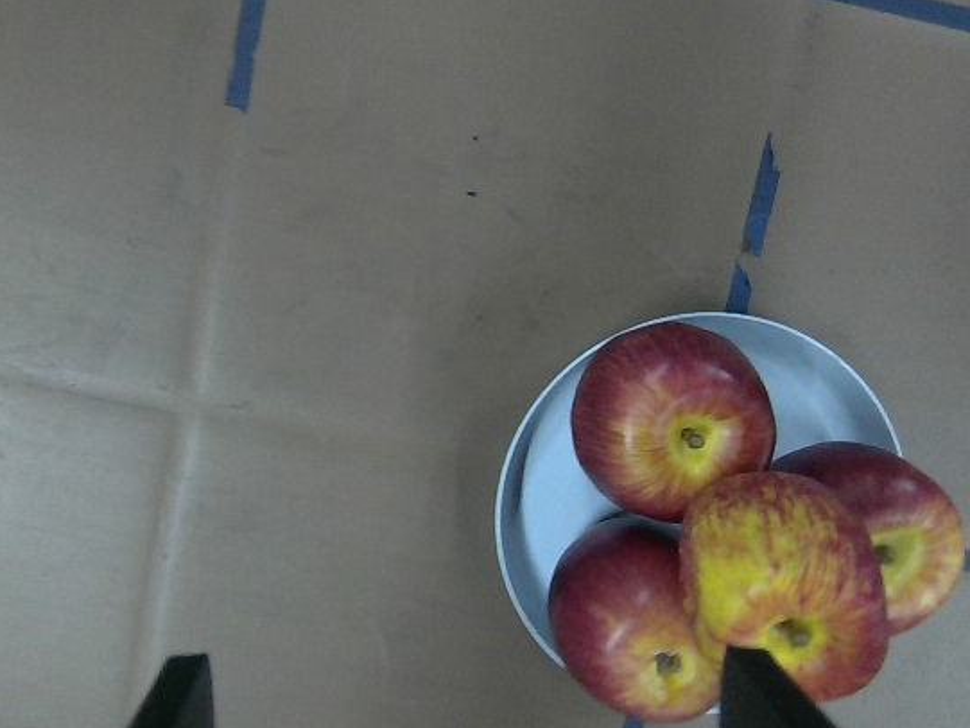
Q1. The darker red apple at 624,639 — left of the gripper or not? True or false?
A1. False.

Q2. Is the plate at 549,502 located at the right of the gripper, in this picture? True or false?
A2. True.

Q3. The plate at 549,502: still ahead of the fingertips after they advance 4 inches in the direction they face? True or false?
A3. True.

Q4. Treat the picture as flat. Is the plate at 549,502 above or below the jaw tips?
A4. Above.

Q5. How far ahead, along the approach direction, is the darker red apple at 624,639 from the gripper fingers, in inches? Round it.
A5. 6

